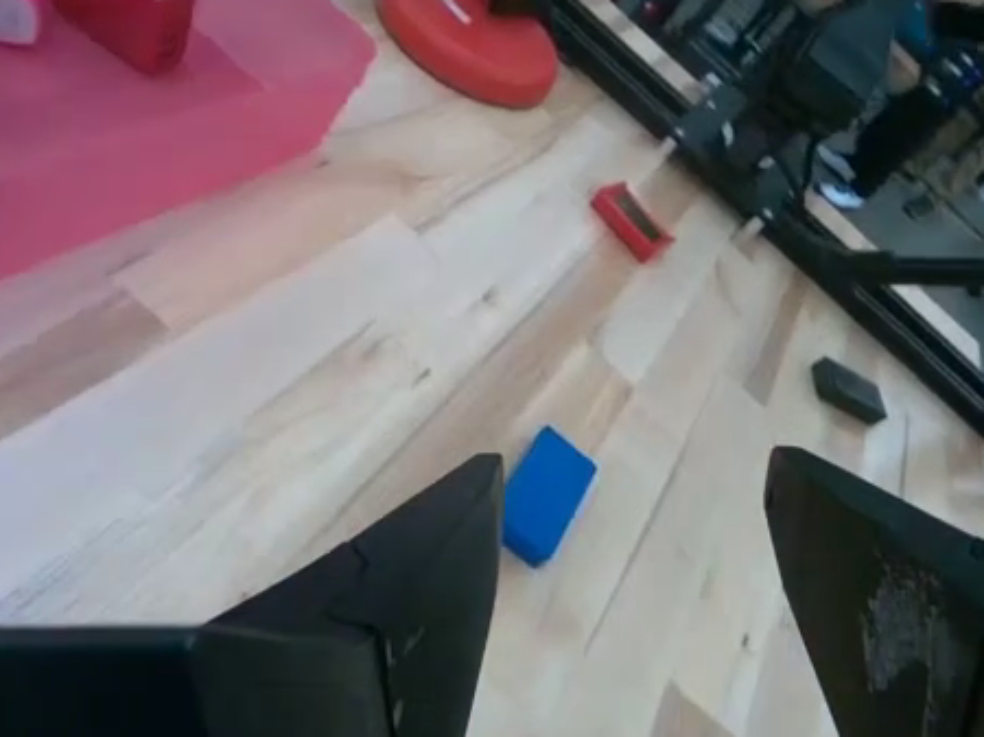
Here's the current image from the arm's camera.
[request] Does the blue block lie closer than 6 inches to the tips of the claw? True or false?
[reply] False
